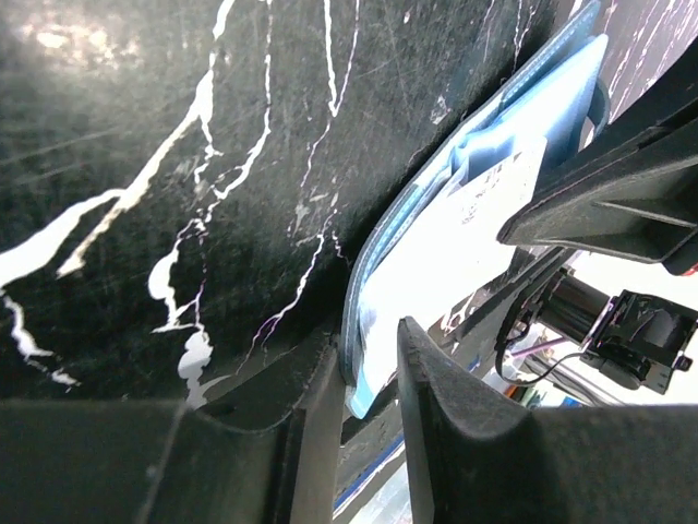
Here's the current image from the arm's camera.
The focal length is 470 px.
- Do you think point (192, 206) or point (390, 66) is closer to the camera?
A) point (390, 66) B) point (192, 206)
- B) point (192, 206)
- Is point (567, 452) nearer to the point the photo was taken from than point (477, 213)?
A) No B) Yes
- B) Yes
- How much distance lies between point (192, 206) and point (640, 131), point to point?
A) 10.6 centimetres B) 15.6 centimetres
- B) 15.6 centimetres
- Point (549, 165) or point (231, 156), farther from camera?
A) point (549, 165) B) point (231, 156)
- A) point (549, 165)
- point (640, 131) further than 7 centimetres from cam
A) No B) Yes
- B) Yes
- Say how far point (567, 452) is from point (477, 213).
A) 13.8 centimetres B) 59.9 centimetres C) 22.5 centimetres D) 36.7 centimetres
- A) 13.8 centimetres
